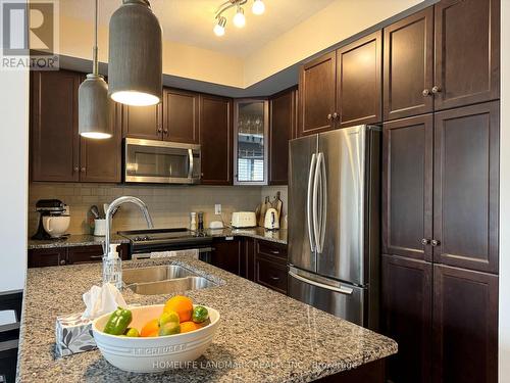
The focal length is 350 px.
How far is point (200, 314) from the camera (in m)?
0.88
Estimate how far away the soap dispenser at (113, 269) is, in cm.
148.0
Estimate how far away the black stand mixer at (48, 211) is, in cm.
301.6
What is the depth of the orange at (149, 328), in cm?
82.9
